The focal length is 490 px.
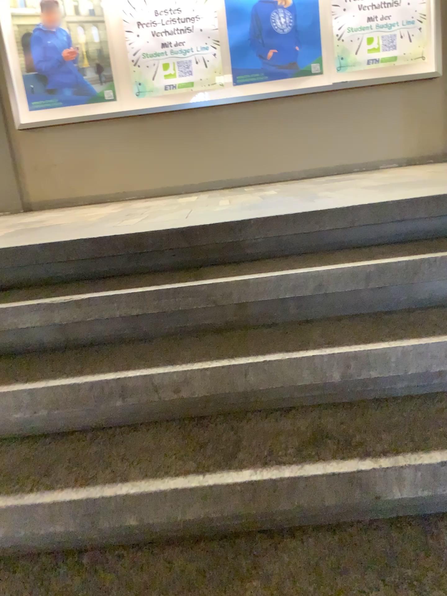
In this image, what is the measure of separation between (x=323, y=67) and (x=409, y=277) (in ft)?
11.8

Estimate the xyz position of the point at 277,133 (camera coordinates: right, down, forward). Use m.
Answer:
(0.52, -1.52, 4.73)

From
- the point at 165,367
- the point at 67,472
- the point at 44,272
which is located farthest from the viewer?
the point at 44,272

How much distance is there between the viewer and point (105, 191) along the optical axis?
487 cm

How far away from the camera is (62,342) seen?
5.34 ft

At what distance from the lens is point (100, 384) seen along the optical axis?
1362mm

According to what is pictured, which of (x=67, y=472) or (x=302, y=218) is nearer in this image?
(x=67, y=472)

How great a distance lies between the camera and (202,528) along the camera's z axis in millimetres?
1155

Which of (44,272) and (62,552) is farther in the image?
(44,272)

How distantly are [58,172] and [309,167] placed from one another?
2.42 m

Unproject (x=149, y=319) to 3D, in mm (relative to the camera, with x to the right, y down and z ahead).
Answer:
(-240, 90, 1615)

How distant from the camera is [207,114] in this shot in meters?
4.71

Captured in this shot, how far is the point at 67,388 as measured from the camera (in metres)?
1.37

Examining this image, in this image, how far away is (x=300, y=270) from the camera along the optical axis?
5.18ft

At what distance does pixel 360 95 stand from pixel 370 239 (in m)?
3.37

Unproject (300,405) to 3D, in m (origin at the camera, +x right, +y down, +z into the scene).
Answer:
(0.22, 0.32, 1.39)

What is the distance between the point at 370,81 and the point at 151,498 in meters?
4.39

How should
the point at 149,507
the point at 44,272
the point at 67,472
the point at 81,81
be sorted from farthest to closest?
the point at 81,81 > the point at 44,272 > the point at 67,472 > the point at 149,507

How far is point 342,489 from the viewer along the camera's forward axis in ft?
3.65

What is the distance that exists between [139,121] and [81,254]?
10.7 ft

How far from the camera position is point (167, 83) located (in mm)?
4586

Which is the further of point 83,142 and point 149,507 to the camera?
point 83,142

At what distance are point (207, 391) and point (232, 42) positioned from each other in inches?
159
